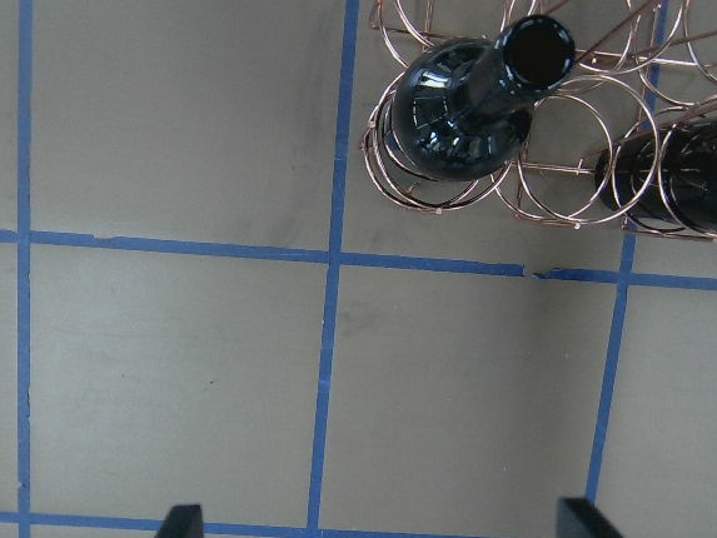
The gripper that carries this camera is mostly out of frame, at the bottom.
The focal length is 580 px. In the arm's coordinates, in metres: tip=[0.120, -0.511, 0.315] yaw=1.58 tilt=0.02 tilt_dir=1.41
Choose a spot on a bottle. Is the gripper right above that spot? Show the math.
Bottle: at (464, 99)
Spot straight below the gripper: (341, 334)
Offset right in the picture ≈ 0.050 m
Offset up in the picture ≈ 0.137 m
Picture right, in the arm's axes = (cos(yaw), sin(yaw)) = (cos(1.58), sin(1.58)) = (-0.009, 1.000)
Picture up, in the arm's axes = (-sin(yaw), cos(yaw)) = (-1.000, -0.009)
Move = offset right × picture right + offset up × picture up = 0.050 × (-0.009, 1.000) + 0.137 × (-1.000, -0.009) = (-0.137, 0.049) m
New position = tip + move = (0.120, -0.511) + (-0.137, 0.049) = (-0.017, -0.462) m
Length of the move = √((-0.137)² + 0.049²) = 0.145 m
Lined up (within 0.02 m)? 0.145 ≥ 0.02, so no
